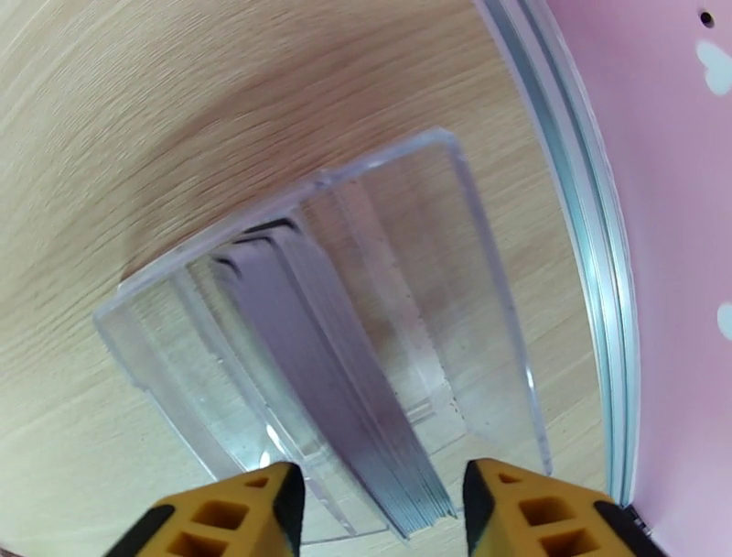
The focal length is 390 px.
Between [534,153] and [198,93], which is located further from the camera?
[534,153]

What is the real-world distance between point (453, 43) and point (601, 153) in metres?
0.129

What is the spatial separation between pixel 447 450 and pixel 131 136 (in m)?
0.190

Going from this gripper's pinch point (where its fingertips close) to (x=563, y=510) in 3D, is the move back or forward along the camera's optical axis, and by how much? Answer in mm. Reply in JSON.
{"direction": "back", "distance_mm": 28}

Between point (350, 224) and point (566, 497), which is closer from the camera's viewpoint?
point (566, 497)

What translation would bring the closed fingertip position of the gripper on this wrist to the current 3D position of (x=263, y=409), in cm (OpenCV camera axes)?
(-4.9, 0.1, 5.8)

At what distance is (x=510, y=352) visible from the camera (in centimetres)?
15.8

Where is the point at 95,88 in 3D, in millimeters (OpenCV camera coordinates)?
(-111, -78, 100)

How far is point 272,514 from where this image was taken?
0.064 meters

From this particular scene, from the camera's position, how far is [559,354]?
0.164m

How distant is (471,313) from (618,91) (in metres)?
0.150

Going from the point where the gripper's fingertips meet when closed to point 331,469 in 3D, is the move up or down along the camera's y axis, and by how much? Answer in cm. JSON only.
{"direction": "down", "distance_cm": 3.4}

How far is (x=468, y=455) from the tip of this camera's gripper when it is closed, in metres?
0.097

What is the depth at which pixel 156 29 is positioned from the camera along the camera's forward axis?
0.324 ft

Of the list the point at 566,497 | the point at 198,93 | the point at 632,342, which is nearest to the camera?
the point at 566,497

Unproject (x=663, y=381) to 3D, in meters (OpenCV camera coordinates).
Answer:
(0.209, 0.068, 0.213)

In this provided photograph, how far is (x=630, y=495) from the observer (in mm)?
301

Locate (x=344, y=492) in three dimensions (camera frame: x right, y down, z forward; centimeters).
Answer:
(-1.6, 9.8, 16.6)

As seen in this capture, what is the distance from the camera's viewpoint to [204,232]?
12.5 centimetres

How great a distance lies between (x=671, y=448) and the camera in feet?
0.706

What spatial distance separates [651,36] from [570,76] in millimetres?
67

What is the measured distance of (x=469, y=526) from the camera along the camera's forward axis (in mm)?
81

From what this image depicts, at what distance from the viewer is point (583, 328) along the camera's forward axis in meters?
0.162

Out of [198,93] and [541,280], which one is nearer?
[198,93]

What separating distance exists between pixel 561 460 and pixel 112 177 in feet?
0.854

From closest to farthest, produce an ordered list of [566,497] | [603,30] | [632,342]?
[566,497] < [603,30] < [632,342]

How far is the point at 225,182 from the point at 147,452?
5.12 inches
